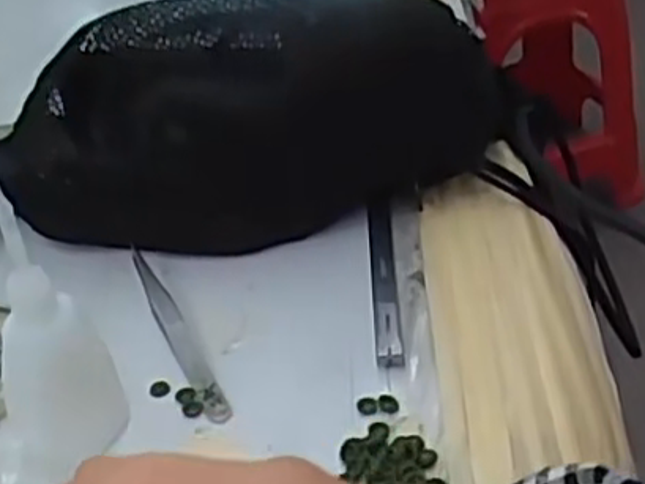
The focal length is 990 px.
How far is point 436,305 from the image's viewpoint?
429 mm

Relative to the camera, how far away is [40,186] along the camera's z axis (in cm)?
48.8

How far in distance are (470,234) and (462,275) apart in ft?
0.108

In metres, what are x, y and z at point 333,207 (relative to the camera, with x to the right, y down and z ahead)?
(0.005, -0.017, 0.488)

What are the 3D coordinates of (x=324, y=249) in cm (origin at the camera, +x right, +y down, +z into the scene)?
(0.1, 0.4, 47.6)

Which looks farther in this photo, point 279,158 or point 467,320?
point 279,158

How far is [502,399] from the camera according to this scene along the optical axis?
37.2cm

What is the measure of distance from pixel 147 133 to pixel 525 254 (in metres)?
0.184

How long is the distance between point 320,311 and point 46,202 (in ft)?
0.520

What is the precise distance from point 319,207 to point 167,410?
137mm

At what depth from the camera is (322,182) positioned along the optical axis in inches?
18.85

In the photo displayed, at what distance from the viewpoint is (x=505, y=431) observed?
0.361m

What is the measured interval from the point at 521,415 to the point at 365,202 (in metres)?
0.159

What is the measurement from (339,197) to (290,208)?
0.024 meters

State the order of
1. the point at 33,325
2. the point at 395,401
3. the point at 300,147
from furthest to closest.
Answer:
the point at 300,147, the point at 395,401, the point at 33,325

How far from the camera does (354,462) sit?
1.181 ft

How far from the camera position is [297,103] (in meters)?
0.454

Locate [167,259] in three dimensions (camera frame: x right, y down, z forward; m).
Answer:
(-0.076, 0.009, 0.482)

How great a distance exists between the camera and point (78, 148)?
479 millimetres

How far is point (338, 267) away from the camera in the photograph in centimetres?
45.9

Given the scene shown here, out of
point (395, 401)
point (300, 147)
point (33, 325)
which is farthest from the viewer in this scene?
point (300, 147)

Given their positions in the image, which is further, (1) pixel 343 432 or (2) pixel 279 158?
(2) pixel 279 158

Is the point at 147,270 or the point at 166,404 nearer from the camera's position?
the point at 166,404
